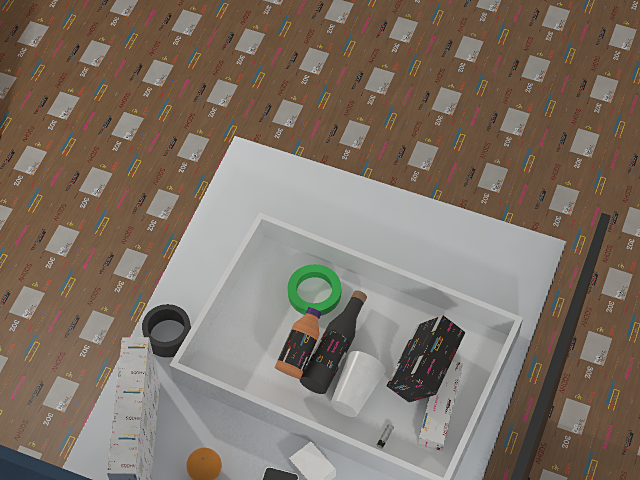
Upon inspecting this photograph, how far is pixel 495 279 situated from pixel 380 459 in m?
0.508

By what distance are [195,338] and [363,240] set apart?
1.443ft

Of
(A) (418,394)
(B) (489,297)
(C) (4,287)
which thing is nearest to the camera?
(A) (418,394)

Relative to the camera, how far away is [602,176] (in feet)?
13.739

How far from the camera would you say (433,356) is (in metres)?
2.754

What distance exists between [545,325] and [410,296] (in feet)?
3.537

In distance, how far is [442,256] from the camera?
3.006 metres

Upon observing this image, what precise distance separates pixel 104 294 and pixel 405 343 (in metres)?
1.359

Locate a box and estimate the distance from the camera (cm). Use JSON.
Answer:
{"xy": [134, 412], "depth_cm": 260.8}

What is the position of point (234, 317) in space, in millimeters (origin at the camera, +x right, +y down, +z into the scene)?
(-179, 162, 2931)

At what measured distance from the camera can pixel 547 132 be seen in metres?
4.274

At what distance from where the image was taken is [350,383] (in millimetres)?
2767

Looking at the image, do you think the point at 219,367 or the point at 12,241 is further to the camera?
the point at 12,241

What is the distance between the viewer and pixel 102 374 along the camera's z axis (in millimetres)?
3865

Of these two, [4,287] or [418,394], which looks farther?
[4,287]

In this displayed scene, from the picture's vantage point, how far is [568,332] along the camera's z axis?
2.761 metres

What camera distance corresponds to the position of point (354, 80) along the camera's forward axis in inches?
172.72

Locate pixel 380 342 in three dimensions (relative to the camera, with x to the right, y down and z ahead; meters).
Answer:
(0.125, 0.212, 2.896)
